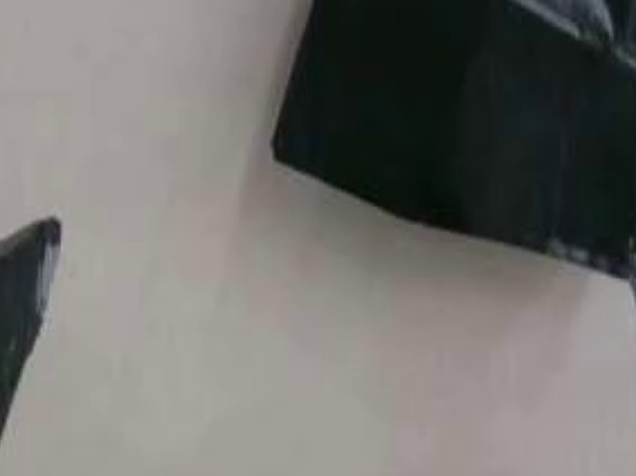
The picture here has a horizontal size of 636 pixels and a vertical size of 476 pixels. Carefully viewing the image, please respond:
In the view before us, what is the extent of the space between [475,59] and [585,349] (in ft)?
0.954

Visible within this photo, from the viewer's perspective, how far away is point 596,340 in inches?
25.49

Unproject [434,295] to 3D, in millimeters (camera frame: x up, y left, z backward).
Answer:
(-34, -90, -575)

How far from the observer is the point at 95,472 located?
0.550 m

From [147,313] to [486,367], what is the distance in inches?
11.45

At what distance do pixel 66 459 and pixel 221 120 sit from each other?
0.773 feet

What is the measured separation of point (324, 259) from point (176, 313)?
0.112m

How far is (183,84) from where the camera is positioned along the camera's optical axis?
45.1 cm

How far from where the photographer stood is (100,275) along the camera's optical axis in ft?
1.594

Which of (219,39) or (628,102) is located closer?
(219,39)

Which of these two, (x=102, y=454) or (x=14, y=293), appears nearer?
(x=14, y=293)

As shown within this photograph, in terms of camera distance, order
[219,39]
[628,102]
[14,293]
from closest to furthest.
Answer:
1. [14,293]
2. [219,39]
3. [628,102]

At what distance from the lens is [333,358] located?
57.2 cm

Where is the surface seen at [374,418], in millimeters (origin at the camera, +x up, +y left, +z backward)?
(-114, -45, -609)

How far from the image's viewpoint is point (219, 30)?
0.444 m

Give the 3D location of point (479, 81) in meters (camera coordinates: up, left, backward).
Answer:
(0.072, -0.098, -0.450)

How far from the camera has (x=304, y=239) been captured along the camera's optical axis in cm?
52.1

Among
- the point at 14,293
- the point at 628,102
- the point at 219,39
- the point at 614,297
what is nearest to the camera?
the point at 14,293

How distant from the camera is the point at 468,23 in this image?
0.434 metres

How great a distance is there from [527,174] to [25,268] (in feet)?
1.397

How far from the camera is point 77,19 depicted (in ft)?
1.370

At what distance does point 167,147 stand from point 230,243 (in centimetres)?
7.2

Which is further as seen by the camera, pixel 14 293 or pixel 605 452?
pixel 605 452
